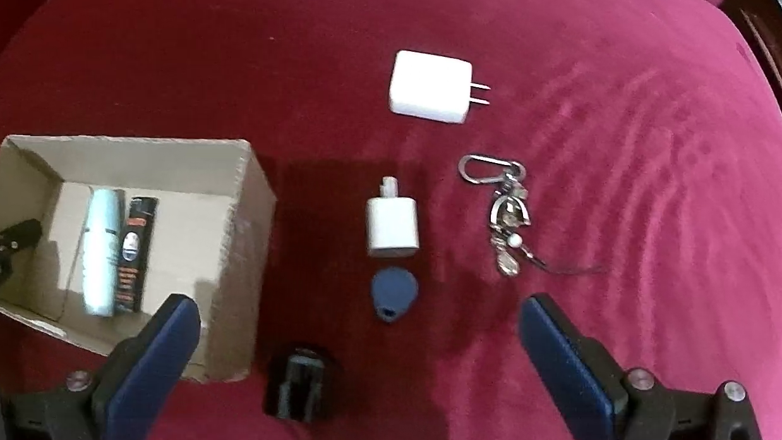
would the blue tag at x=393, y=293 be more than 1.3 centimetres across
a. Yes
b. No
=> a
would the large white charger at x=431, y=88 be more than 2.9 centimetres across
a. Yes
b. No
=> a
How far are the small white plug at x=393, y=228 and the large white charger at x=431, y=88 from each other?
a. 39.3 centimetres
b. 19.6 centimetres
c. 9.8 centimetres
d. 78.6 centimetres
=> c
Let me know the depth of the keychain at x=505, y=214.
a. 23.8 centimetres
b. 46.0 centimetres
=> a
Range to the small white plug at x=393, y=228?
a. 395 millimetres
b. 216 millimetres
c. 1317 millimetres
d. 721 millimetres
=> b
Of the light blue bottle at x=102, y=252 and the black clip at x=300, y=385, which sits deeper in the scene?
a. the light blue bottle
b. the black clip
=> a
